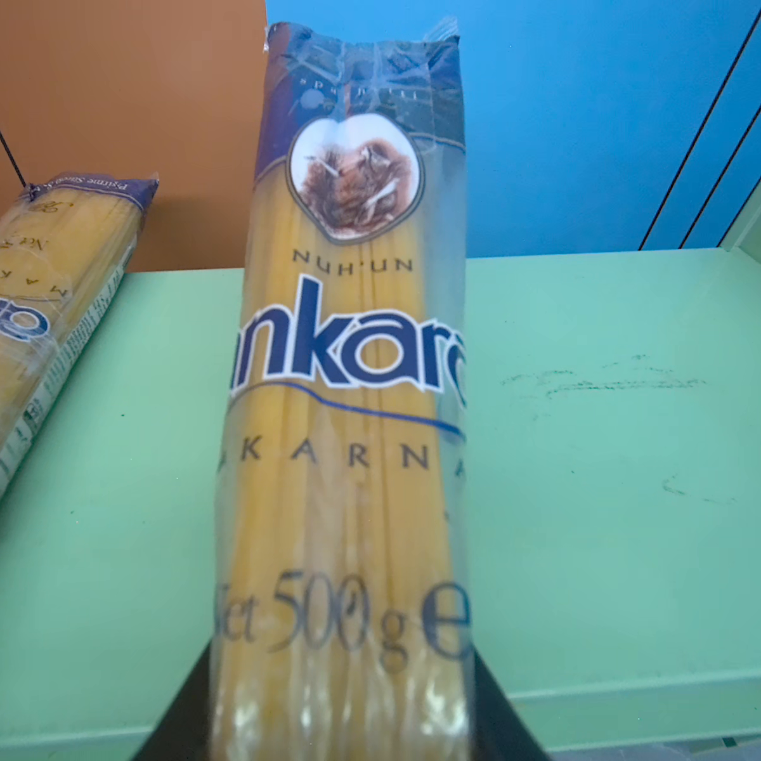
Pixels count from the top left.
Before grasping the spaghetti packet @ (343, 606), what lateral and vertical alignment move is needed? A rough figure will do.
right 0cm, then up 4cm

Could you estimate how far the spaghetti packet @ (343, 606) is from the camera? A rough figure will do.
6cm

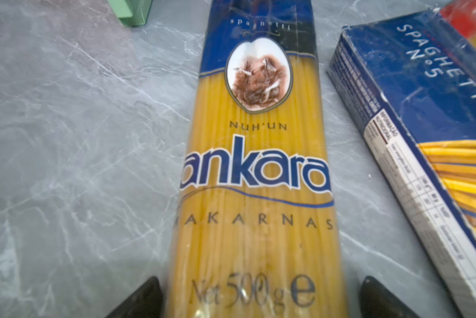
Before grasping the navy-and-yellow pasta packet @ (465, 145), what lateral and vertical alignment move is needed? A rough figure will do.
right 9cm, then up 6cm

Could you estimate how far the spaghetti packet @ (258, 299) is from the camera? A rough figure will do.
7cm

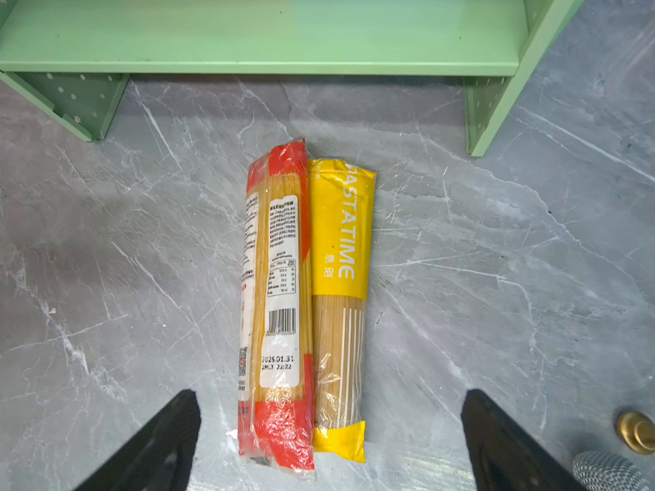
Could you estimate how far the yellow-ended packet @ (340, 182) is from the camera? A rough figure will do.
32cm

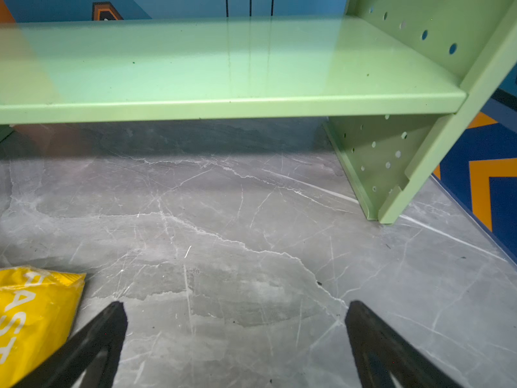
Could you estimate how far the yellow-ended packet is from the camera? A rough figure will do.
14cm

